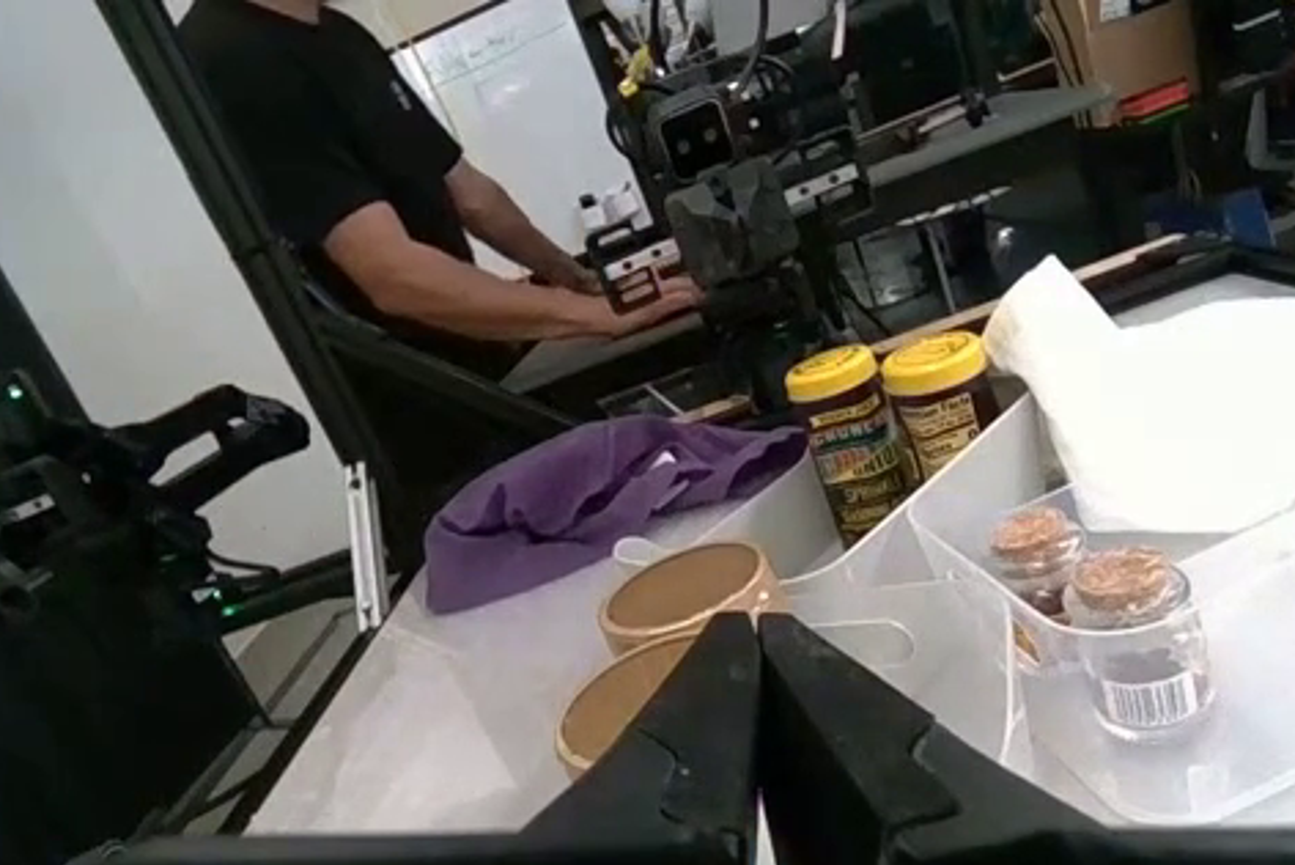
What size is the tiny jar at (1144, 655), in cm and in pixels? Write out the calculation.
Actual span ≈ 6.9 cm
Opposite edges: (1114, 551), (1167, 736)
Apparent span = sqrt((1167 - 1114)^2 + (736 - 551)^2) = 192 px
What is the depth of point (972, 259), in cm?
102.3
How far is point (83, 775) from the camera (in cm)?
207.2
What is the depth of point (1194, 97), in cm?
216.4
